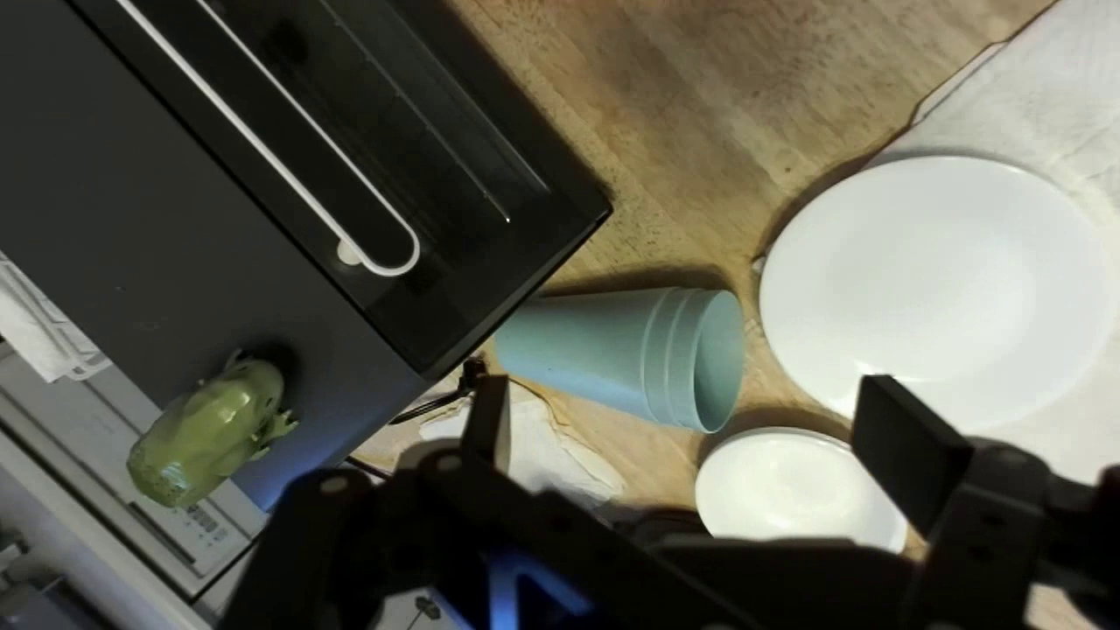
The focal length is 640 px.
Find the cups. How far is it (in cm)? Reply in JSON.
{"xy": [595, 355], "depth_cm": 40.0}
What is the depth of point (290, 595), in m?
0.083
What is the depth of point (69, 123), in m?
0.291
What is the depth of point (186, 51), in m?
0.238
